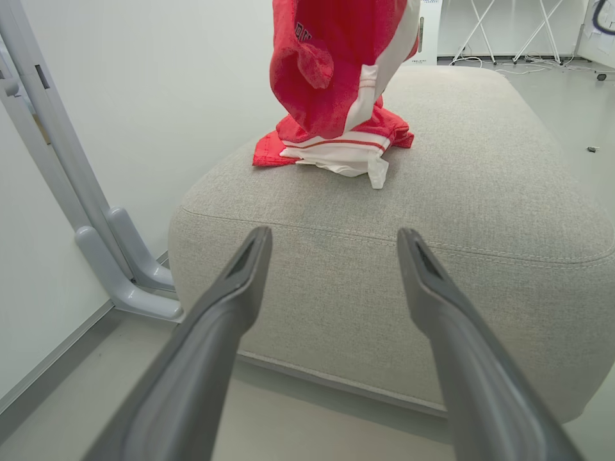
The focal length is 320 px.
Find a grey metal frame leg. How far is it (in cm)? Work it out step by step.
Position in the image: (113, 269)
Edge pixels: (75, 241), (164, 319)
Span in pixels = √((164 − 75)² + (319 − 241)²) = 118 px
True span ≈ 20.4 cm
Distance = focal length × true span / span in pixels = 320 × 20.4 / 118 = 55.3 cm
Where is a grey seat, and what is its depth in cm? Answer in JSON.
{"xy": [428, 212], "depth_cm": 31.9}
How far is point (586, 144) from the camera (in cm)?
131.8
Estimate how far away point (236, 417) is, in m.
0.477
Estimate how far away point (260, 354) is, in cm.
43.1
